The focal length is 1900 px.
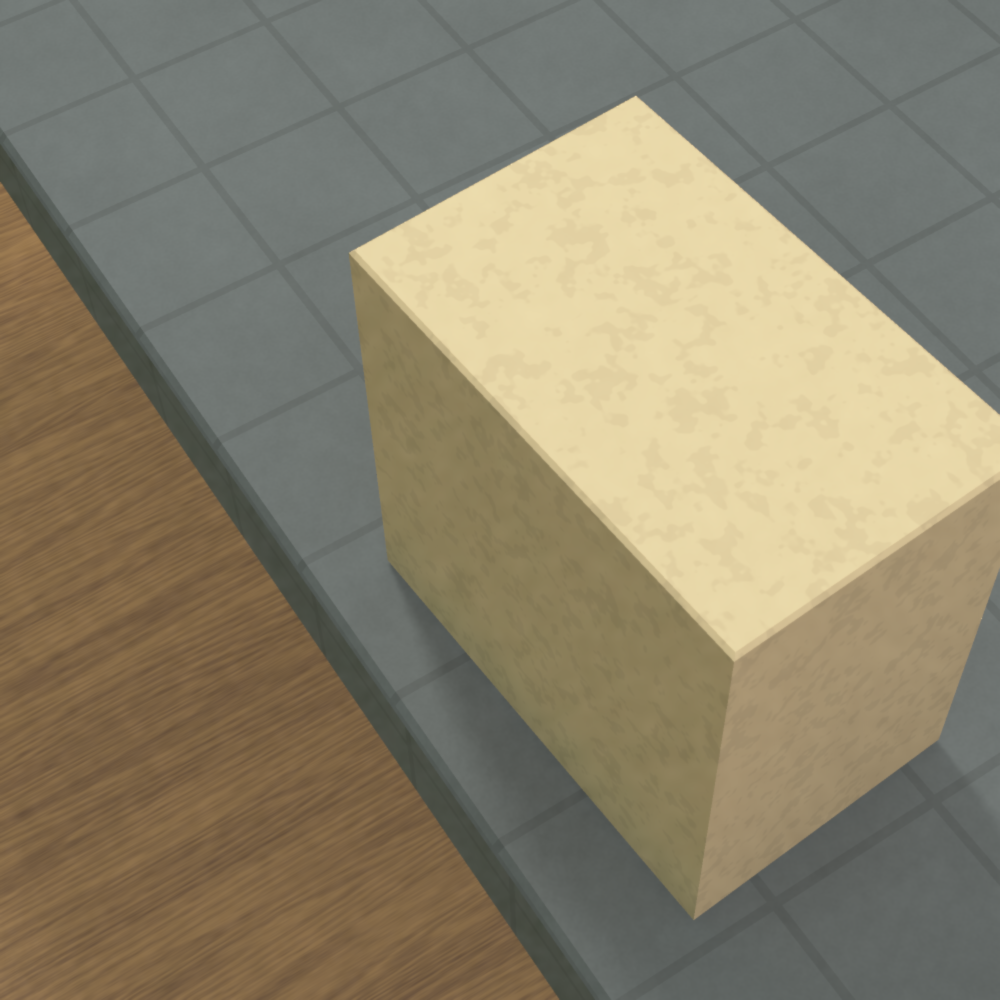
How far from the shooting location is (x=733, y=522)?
0.286m

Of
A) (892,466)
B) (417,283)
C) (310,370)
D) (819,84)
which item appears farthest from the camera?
(819,84)

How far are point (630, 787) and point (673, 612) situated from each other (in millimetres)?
68

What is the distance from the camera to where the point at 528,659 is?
0.353 metres

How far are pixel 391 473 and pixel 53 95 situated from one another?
178 mm

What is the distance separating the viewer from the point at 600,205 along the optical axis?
0.325 m

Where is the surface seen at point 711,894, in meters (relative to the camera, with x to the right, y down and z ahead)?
(0.039, 0.072, 0.347)

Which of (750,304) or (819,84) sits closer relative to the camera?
(750,304)

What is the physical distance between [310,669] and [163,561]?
146 mm

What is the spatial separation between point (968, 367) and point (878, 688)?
125mm

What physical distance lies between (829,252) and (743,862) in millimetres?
163

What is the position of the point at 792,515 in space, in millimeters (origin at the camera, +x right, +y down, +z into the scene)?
(44, 2, 287)

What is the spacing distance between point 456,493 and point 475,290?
41 mm

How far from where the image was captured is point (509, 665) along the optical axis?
1.196 ft

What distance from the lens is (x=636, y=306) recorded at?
12.26 inches

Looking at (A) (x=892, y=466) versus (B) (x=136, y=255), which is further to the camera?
(B) (x=136, y=255)

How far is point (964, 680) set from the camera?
1.245 feet

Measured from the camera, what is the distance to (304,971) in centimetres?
121.2

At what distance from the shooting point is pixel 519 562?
0.329m

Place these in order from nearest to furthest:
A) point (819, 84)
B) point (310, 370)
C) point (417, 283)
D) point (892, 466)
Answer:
point (892, 466)
point (417, 283)
point (310, 370)
point (819, 84)

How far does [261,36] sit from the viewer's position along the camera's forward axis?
0.493 metres

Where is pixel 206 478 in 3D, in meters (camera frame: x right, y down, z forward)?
(-0.068, -0.005, 0.443)

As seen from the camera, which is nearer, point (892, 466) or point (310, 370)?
point (892, 466)
